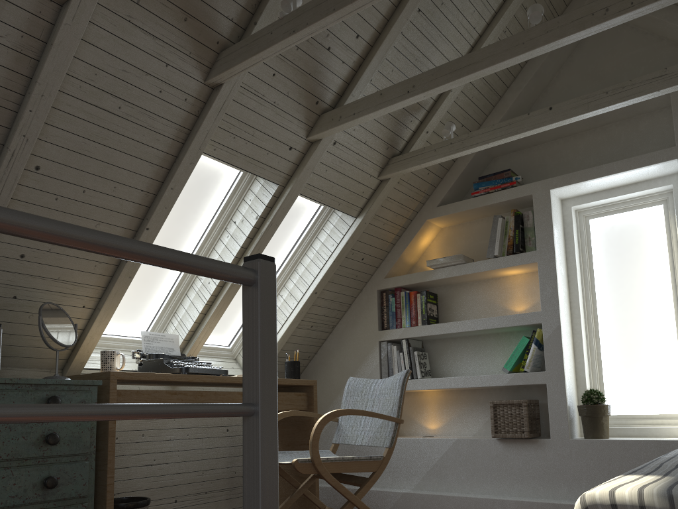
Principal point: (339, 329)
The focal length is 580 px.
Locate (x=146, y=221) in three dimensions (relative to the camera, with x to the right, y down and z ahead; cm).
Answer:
(-81, -46, 245)

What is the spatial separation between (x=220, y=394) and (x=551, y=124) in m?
2.00

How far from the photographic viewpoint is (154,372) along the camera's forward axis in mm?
2742

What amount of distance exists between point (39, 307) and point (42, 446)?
2.17 feet

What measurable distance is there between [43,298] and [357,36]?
173cm

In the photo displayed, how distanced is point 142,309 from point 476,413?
2011 millimetres

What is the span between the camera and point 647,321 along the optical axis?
123 inches

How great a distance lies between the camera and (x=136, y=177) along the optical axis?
2323mm

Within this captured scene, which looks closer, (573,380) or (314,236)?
(573,380)

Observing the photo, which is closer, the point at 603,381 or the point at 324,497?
the point at 603,381

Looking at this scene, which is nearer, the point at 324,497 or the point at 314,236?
the point at 314,236

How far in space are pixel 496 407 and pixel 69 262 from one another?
7.30ft

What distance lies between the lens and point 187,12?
2.02 meters

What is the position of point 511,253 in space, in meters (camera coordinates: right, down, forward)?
(0.96, -0.43, 3.25)

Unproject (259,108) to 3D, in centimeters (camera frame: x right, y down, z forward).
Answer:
(-33, -93, 245)

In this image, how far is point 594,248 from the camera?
3317 millimetres

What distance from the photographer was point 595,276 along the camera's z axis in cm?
330

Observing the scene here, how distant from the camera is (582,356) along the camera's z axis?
3147 millimetres

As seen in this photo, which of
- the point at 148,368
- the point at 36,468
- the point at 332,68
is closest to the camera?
the point at 36,468

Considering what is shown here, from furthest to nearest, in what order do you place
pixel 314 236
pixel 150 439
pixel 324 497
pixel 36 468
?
pixel 324 497, pixel 314 236, pixel 150 439, pixel 36 468

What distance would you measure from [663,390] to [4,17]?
324 cm

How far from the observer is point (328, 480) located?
2.18 metres

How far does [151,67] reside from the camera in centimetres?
207
